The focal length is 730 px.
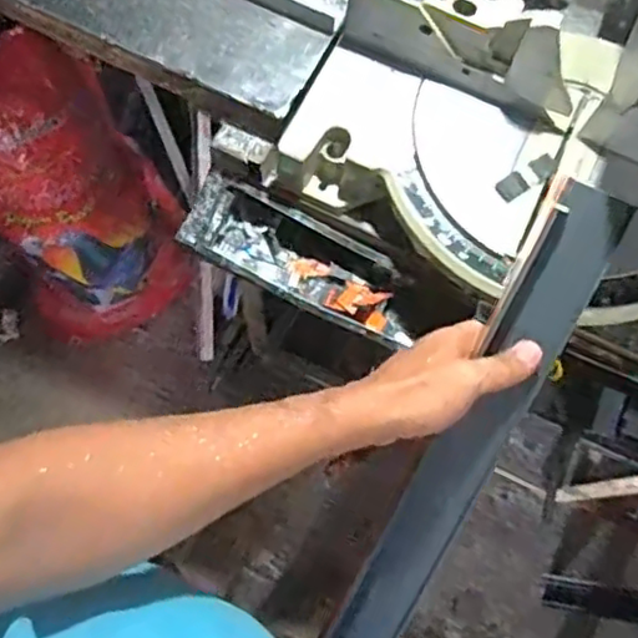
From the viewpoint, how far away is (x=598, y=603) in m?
1.369

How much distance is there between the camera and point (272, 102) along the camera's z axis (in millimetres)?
656

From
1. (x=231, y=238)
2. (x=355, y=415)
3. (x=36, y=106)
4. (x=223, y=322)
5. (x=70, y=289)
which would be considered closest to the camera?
(x=355, y=415)

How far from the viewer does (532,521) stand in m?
1.407

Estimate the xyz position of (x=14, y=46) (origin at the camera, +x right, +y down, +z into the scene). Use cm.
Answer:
(-39.6, -35.4, 91.0)

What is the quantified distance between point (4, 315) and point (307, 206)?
1033mm

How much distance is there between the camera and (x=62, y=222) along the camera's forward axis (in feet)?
3.672

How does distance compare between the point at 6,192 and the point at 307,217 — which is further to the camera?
the point at 6,192

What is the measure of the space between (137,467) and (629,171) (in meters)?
0.497

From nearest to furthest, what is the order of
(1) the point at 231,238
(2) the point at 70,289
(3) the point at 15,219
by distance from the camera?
(1) the point at 231,238 → (3) the point at 15,219 → (2) the point at 70,289

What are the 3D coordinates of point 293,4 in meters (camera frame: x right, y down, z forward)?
(-0.025, -0.306, 0.687)

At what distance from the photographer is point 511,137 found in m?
0.659

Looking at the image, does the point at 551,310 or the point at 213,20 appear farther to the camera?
the point at 213,20

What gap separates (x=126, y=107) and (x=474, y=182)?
77.4 centimetres

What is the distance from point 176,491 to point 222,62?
42.8 cm

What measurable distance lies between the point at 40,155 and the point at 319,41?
0.536m

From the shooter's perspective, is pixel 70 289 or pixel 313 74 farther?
pixel 70 289

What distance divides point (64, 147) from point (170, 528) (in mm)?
781

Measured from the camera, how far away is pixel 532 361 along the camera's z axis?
1.655 ft

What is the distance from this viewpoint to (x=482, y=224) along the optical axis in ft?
2.074

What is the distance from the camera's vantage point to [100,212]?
3.752ft

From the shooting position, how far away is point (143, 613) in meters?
0.421

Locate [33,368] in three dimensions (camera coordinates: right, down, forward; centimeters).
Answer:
(-60.5, 10.3, 153.3)
